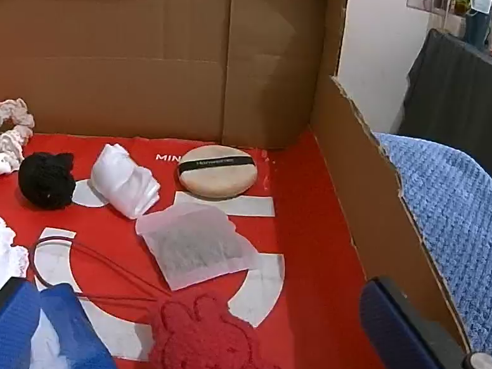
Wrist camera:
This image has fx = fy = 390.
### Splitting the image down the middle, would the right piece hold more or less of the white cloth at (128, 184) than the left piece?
Less.

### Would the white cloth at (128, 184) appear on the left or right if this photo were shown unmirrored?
Left.

